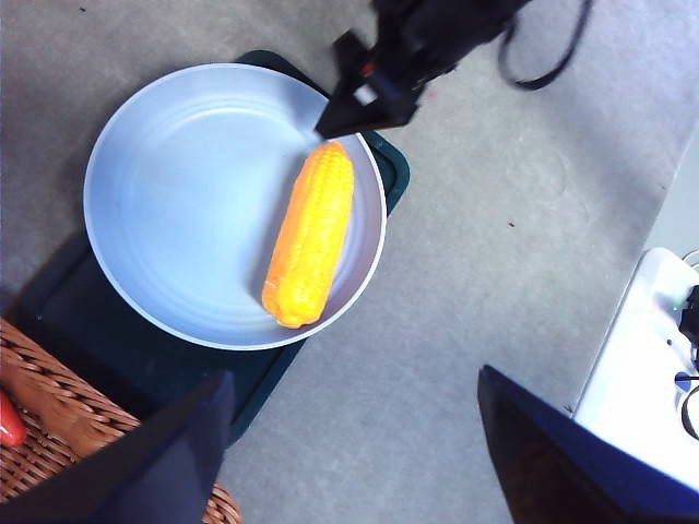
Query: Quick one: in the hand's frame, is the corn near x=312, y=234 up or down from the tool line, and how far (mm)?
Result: 28 down
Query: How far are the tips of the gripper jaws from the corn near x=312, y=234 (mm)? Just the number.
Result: 220
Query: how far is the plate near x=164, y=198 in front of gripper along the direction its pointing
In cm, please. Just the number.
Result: 23.9
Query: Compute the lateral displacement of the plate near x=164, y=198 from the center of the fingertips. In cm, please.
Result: 13.7 left
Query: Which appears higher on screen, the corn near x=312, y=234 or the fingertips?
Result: the corn near x=312, y=234
